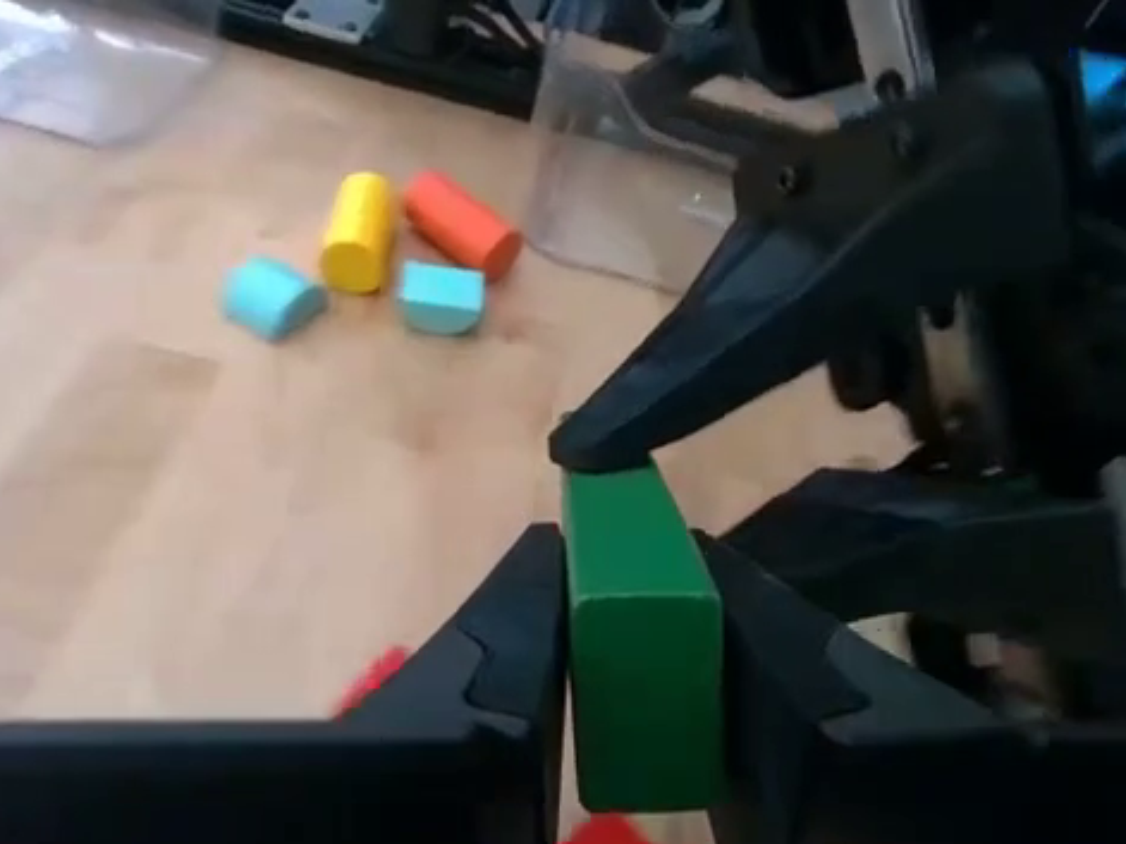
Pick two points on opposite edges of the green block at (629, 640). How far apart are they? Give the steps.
True size ≈ 1.5 cm
Edges: (571, 642), (719, 637)
Size in pixels = sqrt((719 - 571)^2 + (642 - 637)^2) = 148 px
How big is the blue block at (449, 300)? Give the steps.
True size ≈ 3.7 cm
Edges: (397, 294), (480, 305)
Size in pixels = sqrt((480 - 397)^2 + (305 - 294)^2) = 84 px
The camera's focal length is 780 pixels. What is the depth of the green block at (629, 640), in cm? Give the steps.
Distance = focal length * true size / size in pixels = 780 * 1.5 / 148 = 7.9 cm
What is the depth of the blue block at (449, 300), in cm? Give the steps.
Distance = focal length * true size / size in pixels = 780 * 3.7 / 84 = 34.4 cm
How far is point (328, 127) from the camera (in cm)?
45.4
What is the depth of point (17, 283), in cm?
31.6
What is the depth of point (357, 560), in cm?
26.9
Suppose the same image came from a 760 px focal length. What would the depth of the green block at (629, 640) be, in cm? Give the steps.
Distance = focal length * true size / size in pixels = 760 * 1.5 / 148 = 7.7 cm
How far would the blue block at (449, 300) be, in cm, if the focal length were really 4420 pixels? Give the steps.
Distance = focal length * true size / size in pixels = 4420 * 3.7 / 84 = 194.7 cm
